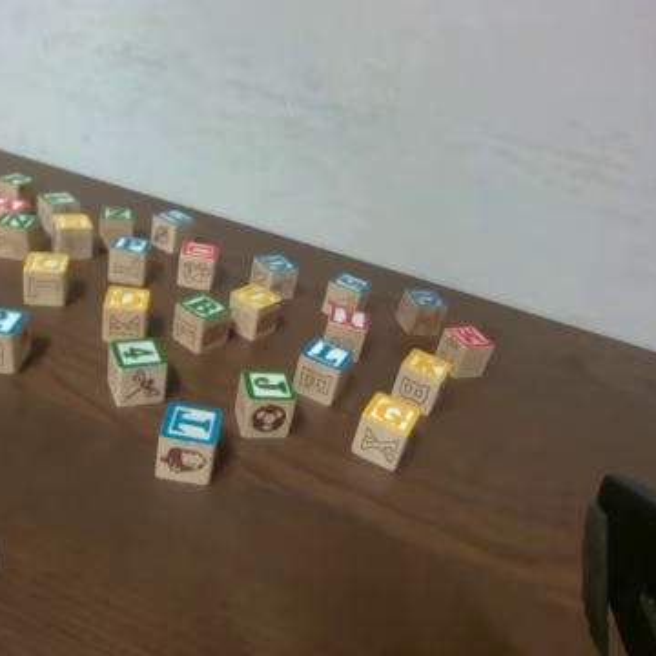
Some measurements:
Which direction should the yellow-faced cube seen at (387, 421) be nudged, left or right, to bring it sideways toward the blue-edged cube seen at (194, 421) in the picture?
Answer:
Left
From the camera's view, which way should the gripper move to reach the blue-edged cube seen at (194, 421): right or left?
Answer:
Left
